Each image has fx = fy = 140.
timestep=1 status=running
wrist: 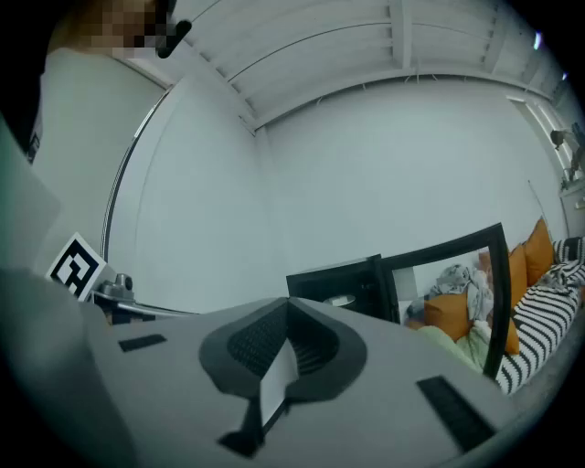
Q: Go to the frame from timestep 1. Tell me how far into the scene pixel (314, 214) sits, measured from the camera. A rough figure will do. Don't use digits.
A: One hundred four centimetres
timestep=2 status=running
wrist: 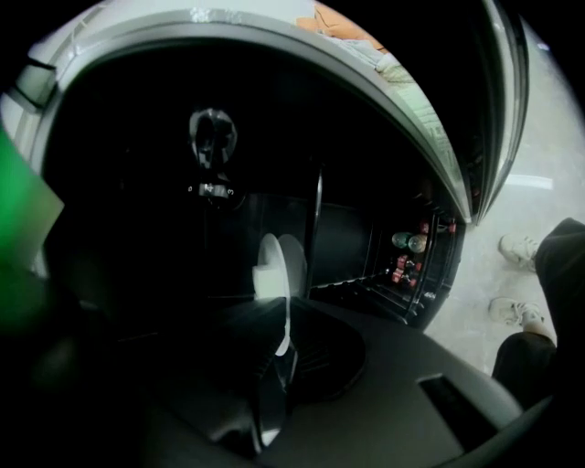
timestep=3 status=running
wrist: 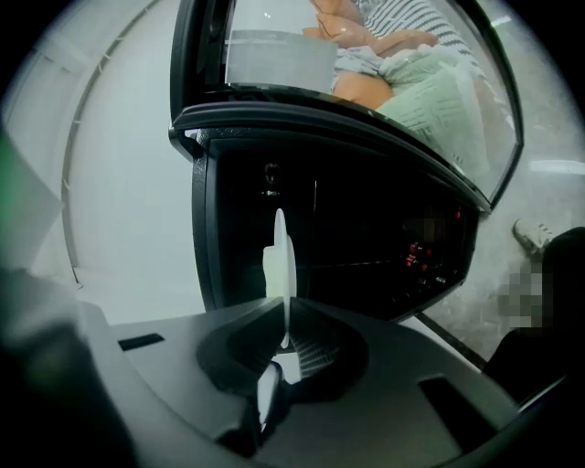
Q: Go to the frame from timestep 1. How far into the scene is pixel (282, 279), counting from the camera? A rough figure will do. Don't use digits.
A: One hundred four centimetres
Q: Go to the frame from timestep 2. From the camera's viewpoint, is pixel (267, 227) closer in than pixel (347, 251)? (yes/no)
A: Yes
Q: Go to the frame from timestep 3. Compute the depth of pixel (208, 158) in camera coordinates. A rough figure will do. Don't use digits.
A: Fourteen centimetres
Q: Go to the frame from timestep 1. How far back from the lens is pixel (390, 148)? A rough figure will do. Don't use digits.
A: Eighty-five centimetres
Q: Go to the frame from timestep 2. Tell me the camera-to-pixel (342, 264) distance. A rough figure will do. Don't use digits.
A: Forty-seven centimetres
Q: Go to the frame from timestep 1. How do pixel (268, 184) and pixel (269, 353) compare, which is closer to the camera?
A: Pixel (269, 353)
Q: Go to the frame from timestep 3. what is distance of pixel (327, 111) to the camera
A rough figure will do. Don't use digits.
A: Ten centimetres
